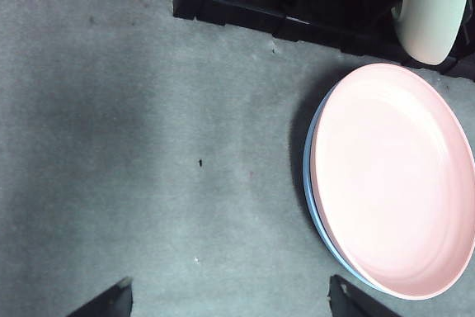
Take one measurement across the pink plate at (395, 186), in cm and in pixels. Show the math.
True size ≈ 20.0 cm
Edges: (372, 64), (416, 298)
Size in pixels = √((416 - 372)² + (298 - 64)²) = 238 px
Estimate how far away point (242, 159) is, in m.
0.297
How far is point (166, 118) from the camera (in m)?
0.275
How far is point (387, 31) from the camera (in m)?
0.343
